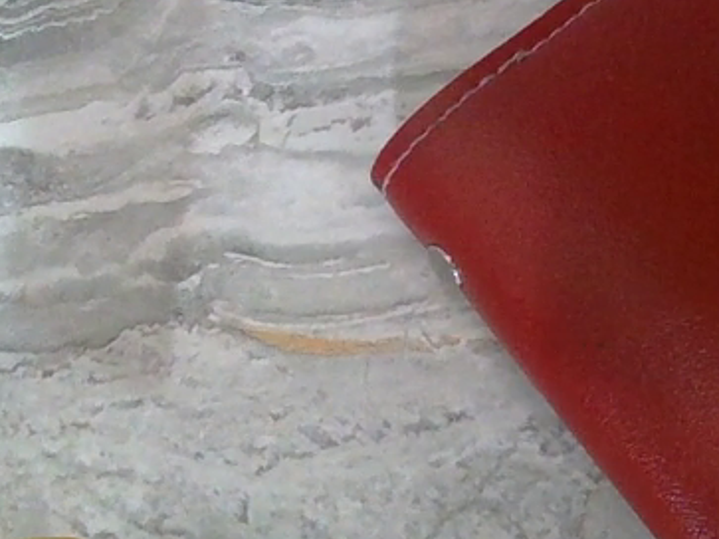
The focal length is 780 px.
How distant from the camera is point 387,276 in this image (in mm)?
115

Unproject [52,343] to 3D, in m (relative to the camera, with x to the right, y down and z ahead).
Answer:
(-0.045, 0.011, 0.122)

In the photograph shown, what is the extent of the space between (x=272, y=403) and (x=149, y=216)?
3.5 cm

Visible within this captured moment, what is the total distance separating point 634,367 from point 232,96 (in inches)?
2.93

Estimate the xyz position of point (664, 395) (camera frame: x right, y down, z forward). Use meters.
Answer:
(0.037, 0.015, 0.090)

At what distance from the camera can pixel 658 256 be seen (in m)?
0.09

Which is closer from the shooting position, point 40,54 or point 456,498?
point 456,498

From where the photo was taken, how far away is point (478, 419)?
108 millimetres

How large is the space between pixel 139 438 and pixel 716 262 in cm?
8.3

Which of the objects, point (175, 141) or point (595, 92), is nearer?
point (595, 92)

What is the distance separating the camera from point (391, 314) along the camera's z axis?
0.373 feet

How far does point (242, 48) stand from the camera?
128 millimetres

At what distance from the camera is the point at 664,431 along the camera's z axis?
9.0 centimetres

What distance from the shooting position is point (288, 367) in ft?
0.38

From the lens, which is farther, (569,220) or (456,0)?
(456,0)

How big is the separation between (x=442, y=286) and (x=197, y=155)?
4.3 cm

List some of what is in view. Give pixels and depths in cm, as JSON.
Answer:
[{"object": "marble table", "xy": [183, 213], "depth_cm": 12.3}, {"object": "card holder", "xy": [718, 310], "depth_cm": 9.0}]

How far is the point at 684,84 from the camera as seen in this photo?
0.10 meters
